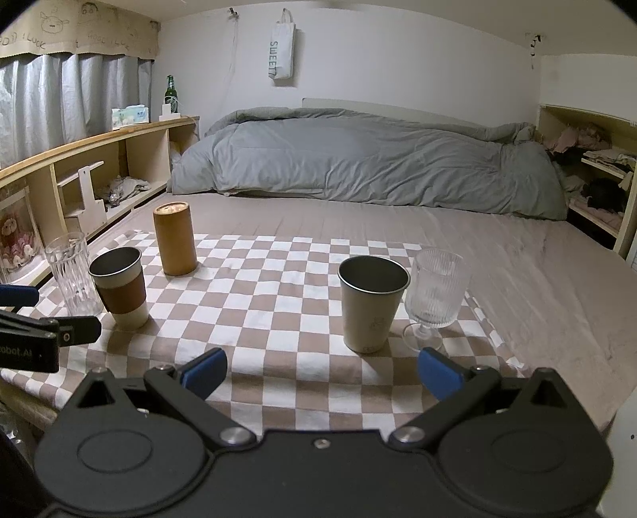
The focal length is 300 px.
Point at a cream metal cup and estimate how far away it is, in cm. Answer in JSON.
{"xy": [372, 302], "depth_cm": 30.7}
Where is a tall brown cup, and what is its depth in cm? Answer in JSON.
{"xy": [174, 238], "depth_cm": 46.0}
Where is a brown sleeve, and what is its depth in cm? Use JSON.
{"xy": [120, 286], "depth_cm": 31.5}
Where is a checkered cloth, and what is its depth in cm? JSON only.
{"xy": [270, 294], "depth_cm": 45.7}
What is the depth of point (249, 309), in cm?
42.4
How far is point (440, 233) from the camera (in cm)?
91.7
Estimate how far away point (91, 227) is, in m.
0.68
